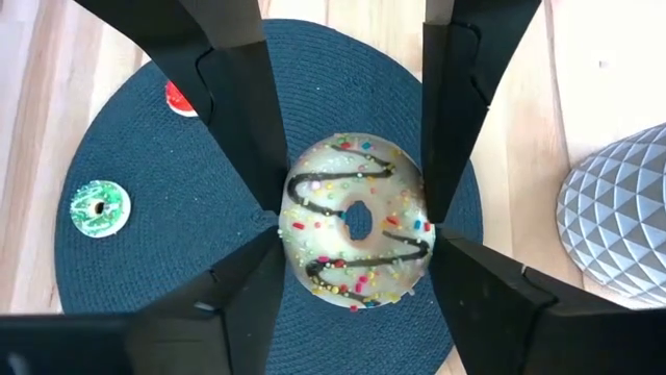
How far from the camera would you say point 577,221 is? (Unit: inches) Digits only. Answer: 10.0
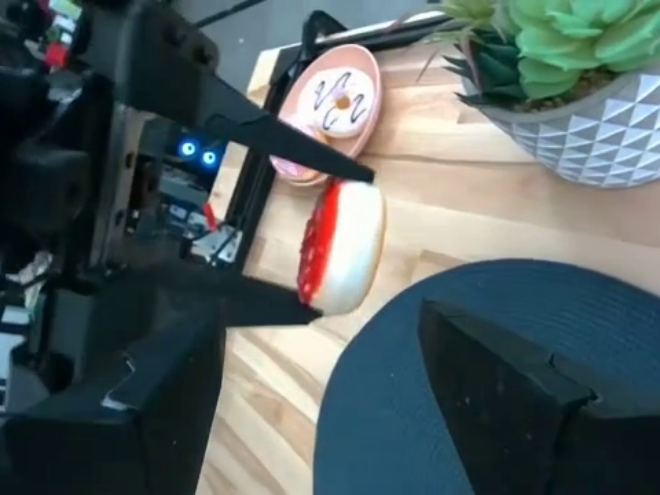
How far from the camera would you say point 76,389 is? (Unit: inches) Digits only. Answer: 2.4
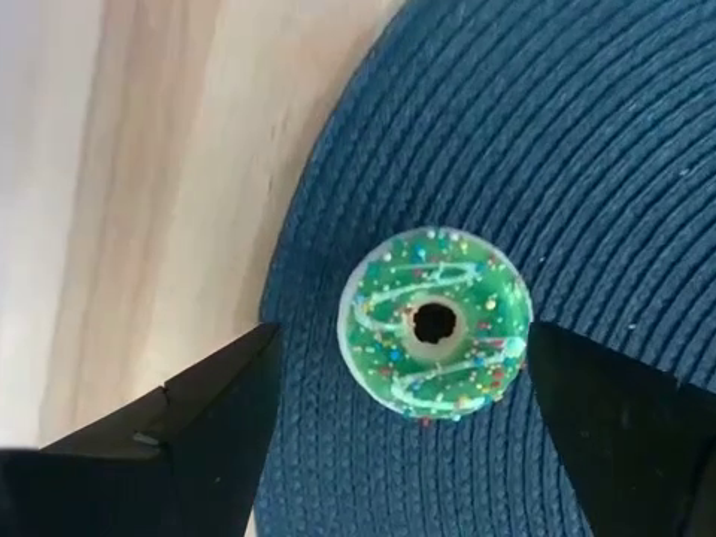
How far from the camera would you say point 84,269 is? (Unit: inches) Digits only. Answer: 5.7
